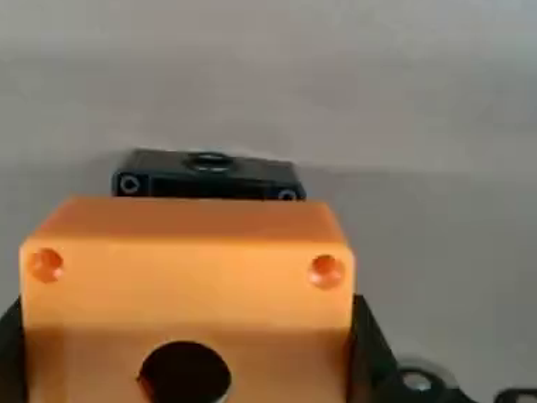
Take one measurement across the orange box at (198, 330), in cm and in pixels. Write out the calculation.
Real size ~ 7.4 cm
Endpoints: (26, 330), (348, 330)
Size in pixels = 348 - 26 = 322 px
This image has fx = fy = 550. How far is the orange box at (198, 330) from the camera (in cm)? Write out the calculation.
Distance from the camera = focal length * real size / size in pixels = 550 * 7.4 / 322 = 12.6 cm
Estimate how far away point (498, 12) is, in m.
0.217
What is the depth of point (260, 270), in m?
0.124
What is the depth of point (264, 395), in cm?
13.0
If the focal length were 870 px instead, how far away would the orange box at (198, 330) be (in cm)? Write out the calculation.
Distance from the camera = focal length * real size / size in pixels = 870 * 7.4 / 322 = 20.0 cm
